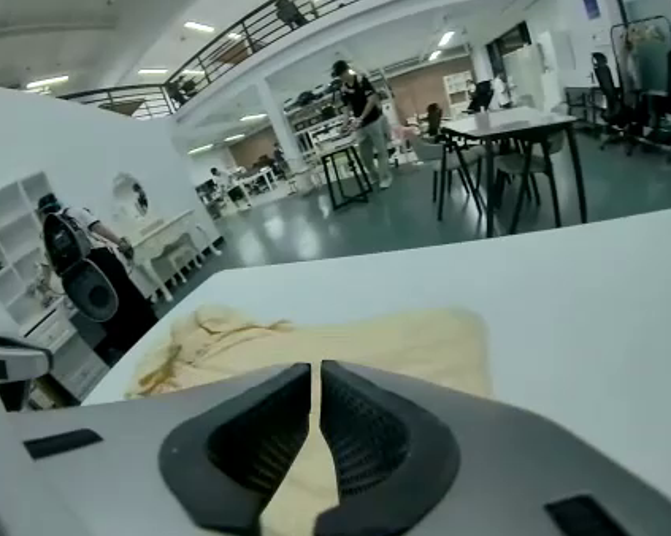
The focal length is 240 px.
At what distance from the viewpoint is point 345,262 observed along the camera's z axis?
18.44 inches

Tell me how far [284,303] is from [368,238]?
1852 millimetres

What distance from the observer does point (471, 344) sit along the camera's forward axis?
234 mm

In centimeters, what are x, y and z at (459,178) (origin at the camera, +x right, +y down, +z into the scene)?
(154.7, -107.5, 269.2)

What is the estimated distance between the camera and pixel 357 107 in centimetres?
269.6

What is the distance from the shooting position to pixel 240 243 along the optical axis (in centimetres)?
331.6

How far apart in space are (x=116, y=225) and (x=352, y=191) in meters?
3.215

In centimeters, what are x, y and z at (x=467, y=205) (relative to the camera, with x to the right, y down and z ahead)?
(124.3, -56.4, 207.3)

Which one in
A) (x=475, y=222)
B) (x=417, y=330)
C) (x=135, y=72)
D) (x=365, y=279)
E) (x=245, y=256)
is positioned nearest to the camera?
(x=417, y=330)

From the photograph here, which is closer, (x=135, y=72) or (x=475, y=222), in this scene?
(x=475, y=222)

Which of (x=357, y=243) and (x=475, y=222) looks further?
(x=357, y=243)

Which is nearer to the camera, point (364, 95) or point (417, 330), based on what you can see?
point (417, 330)

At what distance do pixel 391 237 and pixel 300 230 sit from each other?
1285mm

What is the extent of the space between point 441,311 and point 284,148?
15.609 feet

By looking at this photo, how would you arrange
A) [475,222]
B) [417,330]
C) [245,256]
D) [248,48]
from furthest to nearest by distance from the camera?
[248,48] > [245,256] > [475,222] > [417,330]

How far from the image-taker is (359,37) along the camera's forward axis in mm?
3173

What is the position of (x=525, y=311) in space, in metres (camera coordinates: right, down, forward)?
(0.218, 0.054, 0.240)

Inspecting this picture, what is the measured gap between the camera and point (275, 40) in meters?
3.190

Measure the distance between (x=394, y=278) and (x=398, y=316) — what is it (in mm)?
86

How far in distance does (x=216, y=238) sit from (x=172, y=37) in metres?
6.560

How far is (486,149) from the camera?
1.136m

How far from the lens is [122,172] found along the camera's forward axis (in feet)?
7.161

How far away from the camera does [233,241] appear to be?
3.500m
